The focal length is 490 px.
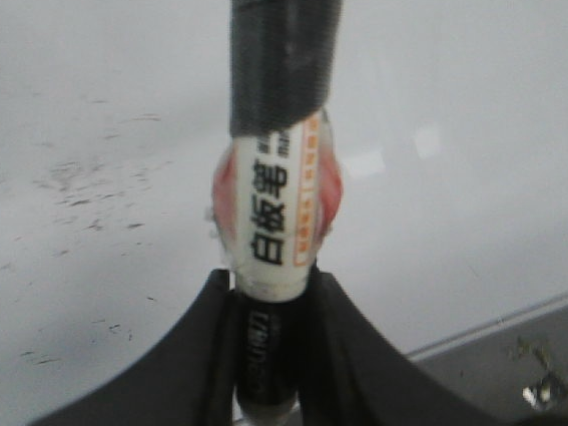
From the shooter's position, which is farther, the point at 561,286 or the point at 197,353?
the point at 561,286

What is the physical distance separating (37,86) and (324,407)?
18.6 cm

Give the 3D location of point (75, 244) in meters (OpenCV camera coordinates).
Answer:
(-0.110, 0.016, 0.259)

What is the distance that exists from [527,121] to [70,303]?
0.28 metres

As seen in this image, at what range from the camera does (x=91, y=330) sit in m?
0.30

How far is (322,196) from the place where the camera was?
0.344ft

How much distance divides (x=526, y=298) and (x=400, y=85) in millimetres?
239

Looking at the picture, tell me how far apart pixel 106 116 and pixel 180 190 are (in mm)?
54

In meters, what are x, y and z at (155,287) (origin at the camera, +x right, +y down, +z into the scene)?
(-0.076, 0.044, 0.291)

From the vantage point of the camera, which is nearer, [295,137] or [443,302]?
[295,137]

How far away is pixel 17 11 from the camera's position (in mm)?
190

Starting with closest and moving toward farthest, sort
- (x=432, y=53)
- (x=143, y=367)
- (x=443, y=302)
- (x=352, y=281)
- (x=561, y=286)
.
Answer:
(x=143, y=367) < (x=432, y=53) < (x=352, y=281) < (x=443, y=302) < (x=561, y=286)

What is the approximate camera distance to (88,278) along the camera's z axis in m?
0.27

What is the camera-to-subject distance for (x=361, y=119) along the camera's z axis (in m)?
0.26

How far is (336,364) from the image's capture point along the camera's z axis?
3.29 inches

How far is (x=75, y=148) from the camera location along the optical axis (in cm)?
22.8

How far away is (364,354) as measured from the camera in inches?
3.32

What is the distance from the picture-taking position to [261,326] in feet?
0.35

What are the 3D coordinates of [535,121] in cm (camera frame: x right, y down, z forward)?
(14.8, -5.4, 29.2)

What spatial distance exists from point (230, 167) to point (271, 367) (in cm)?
4.6

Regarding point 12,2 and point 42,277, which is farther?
point 42,277

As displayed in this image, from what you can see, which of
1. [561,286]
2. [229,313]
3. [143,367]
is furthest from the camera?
[561,286]

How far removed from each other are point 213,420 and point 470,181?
0.27 metres
